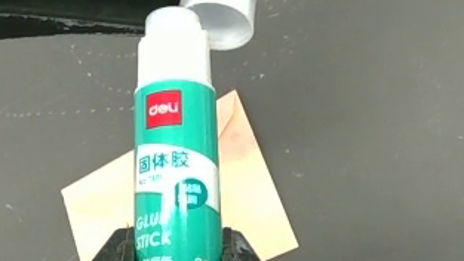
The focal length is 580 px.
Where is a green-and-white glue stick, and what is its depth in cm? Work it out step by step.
Location: (178, 233)
Edge pixels: (137, 181), (218, 181)
Apparent size = 218 - 137 = 81 px
Physical size ≈ 1.8 cm
Distance from the camera = focal length × physical size / apparent size = 580 × 1.8 / 81 = 12.9 cm
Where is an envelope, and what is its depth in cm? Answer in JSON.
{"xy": [100, 200], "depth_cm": 43.5}
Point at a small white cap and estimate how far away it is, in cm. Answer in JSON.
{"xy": [224, 6], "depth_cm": 14.6}
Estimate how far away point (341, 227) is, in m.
0.341
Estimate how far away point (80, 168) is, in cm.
45.1
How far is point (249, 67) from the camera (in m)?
0.389
